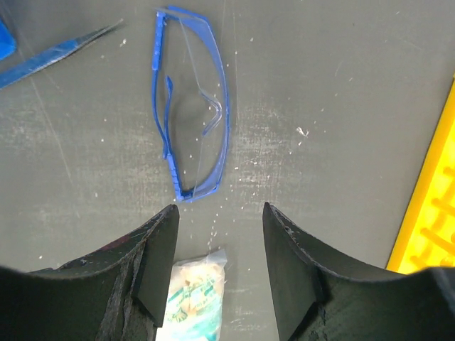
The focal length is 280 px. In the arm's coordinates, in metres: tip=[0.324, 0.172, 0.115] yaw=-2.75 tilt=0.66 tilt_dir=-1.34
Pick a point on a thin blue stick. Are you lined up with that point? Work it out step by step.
Thin blue stick: at (57, 53)
Going straight down, the gripper lands at: (208, 171)
Error right in the picture ≈ -0.111 m
Error up in the picture ≈ 0.093 m
Picture right, in the arm's axes = (cos(yaw), sin(yaw)) = (cos(-2.75), sin(-2.75)) = (-0.924, -0.382)
Picture up, in the arm's axes = (-sin(yaw), cos(yaw)) = (0.382, -0.924)
Move = error right · picture right + error up · picture up = -0.111 · (-0.924, -0.382) + 0.093 · (0.382, -0.924) = (0.138, -0.044) m
Target = tip + move = (0.324, 0.172) + (0.138, -0.044) = (0.462, 0.128) m
Distance to move = √(0.138² + (-0.044)²) = 0.145 m
Lined up (within 0.02 m)? 0.145 ≥ 0.02, so no
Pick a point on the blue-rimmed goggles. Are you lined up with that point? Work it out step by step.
Blue-rimmed goggles: at (190, 99)
Going straight down, the gripper lands at: (208, 171)
Error right in the picture ≈ -0.014 m
Error up in the picture ≈ 0.061 m
Picture right, in the arm's axes = (cos(yaw), sin(yaw)) = (cos(-2.75), sin(-2.75)) = (-0.924, -0.382)
Picture up, in the arm's axes = (-sin(yaw), cos(yaw)) = (0.382, -0.924)
Move = error right · picture right + error up · picture up = -0.014 · (-0.924, -0.382) + 0.061 · (0.382, -0.924) = (0.036, -0.051) m
Target = tip + move = (0.324, 0.172) + (0.036, -0.051) = (0.360, 0.121) m
Distance to move = √(0.036² + (-0.051)²) = 0.062 m
Lined up (within 0.02 m)? 0.062 ≥ 0.02, so no
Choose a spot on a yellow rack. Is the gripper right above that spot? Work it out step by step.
Yellow rack: at (434, 199)
Going straight down, the gripper lands at: (208, 171)
Error right in the picture ≈ 0.221 m
Error up in the picture ≈ -0.031 m
Picture right, in the arm's axes = (cos(yaw), sin(yaw)) = (cos(-2.75), sin(-2.75)) = (-0.924, -0.382)
Picture up, in the arm's axes = (-sin(yaw), cos(yaw)) = (0.382, -0.924)
Move = error right · picture right + error up · picture up = 0.221 · (-0.924, -0.382) + (-0.031) · (0.382, -0.924) = (-0.216, -0.056) m
Target = tip + move = (0.324, 0.172) + (-0.216, -0.056) = (0.108, 0.116) m
Distance to move = √((-0.216)² + (-0.056)²) = 0.223 m
Lined up (within 0.02 m)? 0.223 ≥ 0.02, so no
